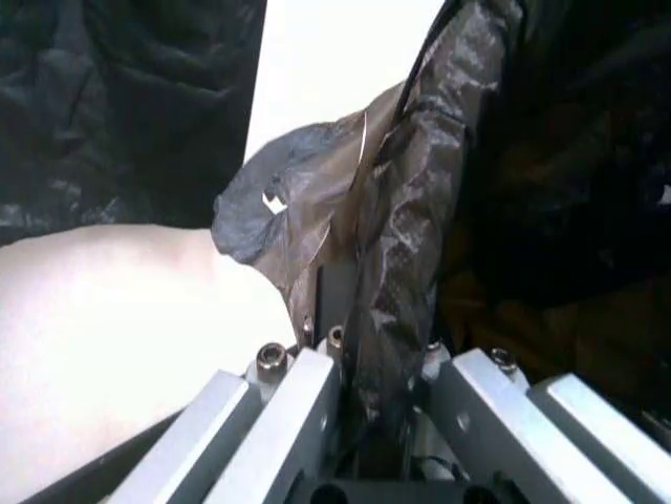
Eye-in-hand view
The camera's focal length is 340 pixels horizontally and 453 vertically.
**How far is it from point column 241, row 306 over to the white bin seen at column 116, row 326?**
approximately 18.2 cm

**From the camera's point of view, is the white bin seen at column 116, row 326 or point column 42, row 293 farther away?**
the white bin seen at column 116, row 326

**Is distance camera to point column 266, row 90 smaller than 100 cm? Yes or no?**
yes

**Give me the range from the camera to point column 111, row 205.**
approximately 34.7 cm

**I need the actual distance from point column 42, row 293 to point column 215, row 295, not the on-screen one.**
approximately 20.2 cm

**What's the distance to point column 241, row 306 from the camera position?**
approximately 54.6 cm

